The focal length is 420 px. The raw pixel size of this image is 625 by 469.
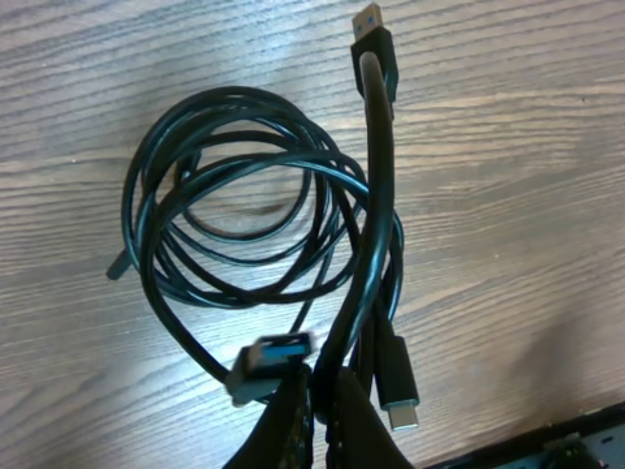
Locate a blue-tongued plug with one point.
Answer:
(271, 355)

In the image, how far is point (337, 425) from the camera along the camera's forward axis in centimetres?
6.7

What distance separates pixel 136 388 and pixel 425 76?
33.2 centimetres

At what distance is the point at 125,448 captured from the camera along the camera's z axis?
356 millimetres

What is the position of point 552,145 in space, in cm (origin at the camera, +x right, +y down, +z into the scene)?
(20.8, -7.7, 35.7)

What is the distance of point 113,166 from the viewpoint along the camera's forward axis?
0.29m

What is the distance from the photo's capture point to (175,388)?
349mm

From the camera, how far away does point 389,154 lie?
0.301ft

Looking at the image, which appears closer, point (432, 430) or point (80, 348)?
point (80, 348)

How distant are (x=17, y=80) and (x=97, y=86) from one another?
44mm

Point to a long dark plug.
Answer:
[366,29]

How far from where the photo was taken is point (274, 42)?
11.26 inches

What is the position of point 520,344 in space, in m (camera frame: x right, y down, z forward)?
(0.210, 0.111, 0.417)

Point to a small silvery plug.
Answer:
(401, 407)

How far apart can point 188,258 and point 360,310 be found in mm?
226

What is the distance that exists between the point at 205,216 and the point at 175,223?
0.02 meters

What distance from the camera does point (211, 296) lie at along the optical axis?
305 mm

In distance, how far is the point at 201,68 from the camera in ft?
0.93

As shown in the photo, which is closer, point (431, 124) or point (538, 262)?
point (431, 124)

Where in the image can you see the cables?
(379,197)
